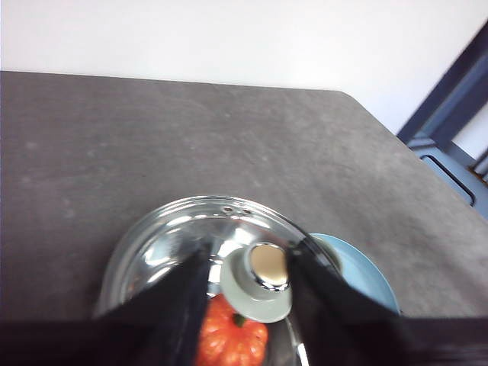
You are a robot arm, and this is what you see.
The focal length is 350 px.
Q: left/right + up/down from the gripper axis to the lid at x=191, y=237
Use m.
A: The alignment correction needed for the lid at x=191, y=237 in the tool frame is 0.065 m left and 0.121 m down.
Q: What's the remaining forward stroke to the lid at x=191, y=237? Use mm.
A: Only counting the approach direction, the lid at x=191, y=237 is forward of the fingertip plane by 228 mm.
